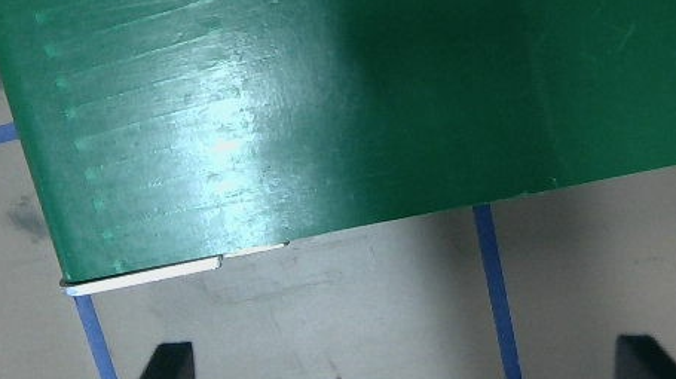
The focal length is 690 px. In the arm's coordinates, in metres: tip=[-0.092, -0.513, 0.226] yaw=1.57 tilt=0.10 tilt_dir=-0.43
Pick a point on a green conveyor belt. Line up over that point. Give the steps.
Green conveyor belt: at (581, 9)
Where the gripper would land: (386, 166)
Error right in the image ~ 0.086 m
Error up in the image ~ 0.070 m
Image right, in the arm's axes = (cos(yaw), sin(yaw)) = (cos(1.57), sin(1.57)) = (0.001, 1.000)
Image up, in the arm's axes = (-sin(yaw), cos(yaw)) = (-1.000, 0.001)
Move = error right * image right + error up * image up = 0.086 * (0.001, 1.000) + 0.070 * (-1.000, 0.001) = (-0.070, 0.086) m
Goal = tip + move = (-0.092, -0.513) + (-0.070, 0.086) = (-0.162, -0.427) m
Length of the move = sqrt((-0.070)**2 + 0.086**2) = 0.111 m
Lined up before the move (within 0.02 m)? 0.111 >= 0.02, so no
